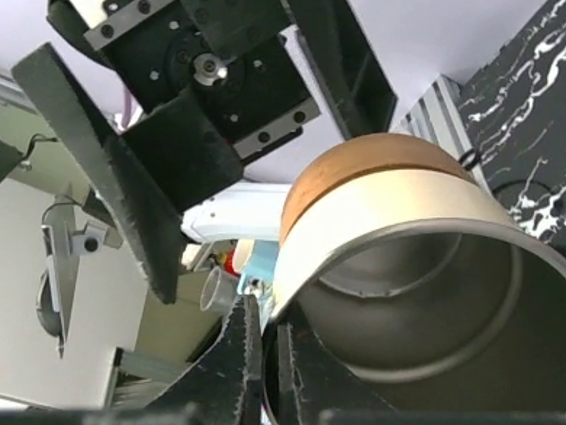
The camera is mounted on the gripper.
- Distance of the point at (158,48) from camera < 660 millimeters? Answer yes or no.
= yes
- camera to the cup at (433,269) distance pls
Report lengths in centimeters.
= 18.4
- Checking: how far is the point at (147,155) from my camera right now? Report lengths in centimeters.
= 27.4
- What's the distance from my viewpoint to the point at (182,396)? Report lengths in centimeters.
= 8.1
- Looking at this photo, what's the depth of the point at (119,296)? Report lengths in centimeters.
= 245.0
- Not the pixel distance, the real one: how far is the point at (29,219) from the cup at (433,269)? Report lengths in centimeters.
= 263.2
